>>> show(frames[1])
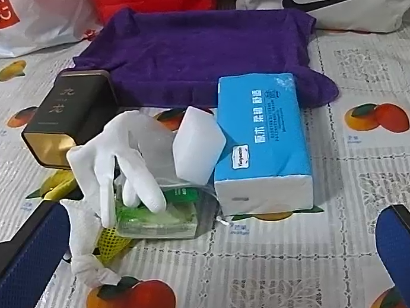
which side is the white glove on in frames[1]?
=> left
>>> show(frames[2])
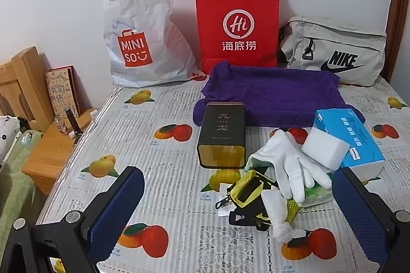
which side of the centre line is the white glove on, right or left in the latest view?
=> right
